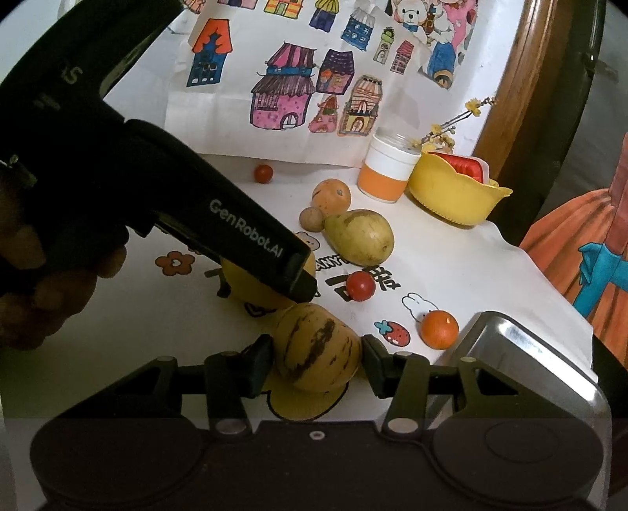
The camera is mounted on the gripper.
Input: With the gripper opened to 4 cm, will the orange-and-white jar fit between the fingers? (yes/no)
Output: no
Input: With the gripper opened to 2 cm, will the egg-shaped tan melon at (317, 350) fit between the fingers? (yes/no)
Output: no
Input: Tell me the distance from the viewpoint to the egg-shaped tan melon at (317, 350). Measure in centimetres.
Output: The egg-shaped tan melon at (317, 350) sits 12.4 cm from the camera.
